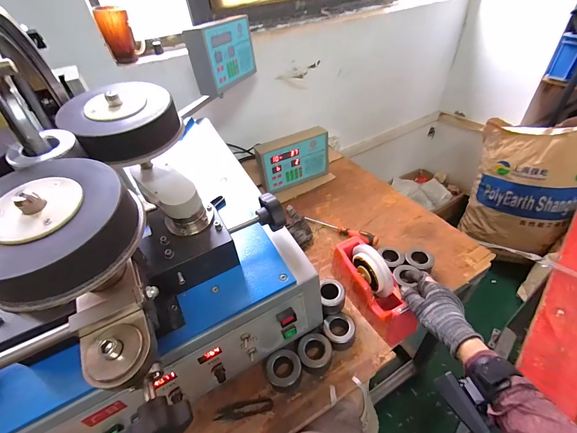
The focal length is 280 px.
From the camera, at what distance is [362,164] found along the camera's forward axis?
147.4 centimetres

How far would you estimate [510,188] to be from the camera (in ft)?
3.759

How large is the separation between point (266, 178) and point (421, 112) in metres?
1.053

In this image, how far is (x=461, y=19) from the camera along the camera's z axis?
1.205 m

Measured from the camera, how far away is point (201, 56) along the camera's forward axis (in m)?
0.680

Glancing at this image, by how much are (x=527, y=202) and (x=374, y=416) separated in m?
1.009

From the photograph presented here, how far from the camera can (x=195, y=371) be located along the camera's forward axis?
1.416 feet

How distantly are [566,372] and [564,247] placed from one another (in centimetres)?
30.3

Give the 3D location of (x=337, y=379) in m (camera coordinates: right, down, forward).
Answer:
(0.087, 0.288, 0.494)

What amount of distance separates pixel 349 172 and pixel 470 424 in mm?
726

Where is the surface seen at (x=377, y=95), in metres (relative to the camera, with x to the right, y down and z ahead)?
(0.406, -0.547, 1.274)

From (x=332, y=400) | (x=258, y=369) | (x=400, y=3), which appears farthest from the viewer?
(x=400, y=3)

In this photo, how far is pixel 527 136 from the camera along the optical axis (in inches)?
40.90

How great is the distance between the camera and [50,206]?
0.232 m

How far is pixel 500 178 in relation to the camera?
1166 mm

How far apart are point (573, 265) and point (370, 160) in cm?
100.4

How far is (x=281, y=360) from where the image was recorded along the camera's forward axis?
522 mm

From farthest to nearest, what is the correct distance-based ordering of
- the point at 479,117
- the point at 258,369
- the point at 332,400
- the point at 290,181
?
the point at 479,117 > the point at 290,181 > the point at 258,369 > the point at 332,400

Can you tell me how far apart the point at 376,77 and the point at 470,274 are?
936mm

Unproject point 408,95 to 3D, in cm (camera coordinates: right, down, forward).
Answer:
(58.2, -58.5, 136.1)

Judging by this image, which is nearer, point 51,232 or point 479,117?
point 51,232

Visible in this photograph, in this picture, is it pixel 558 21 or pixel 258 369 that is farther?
pixel 558 21

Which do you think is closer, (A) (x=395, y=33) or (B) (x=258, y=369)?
(B) (x=258, y=369)
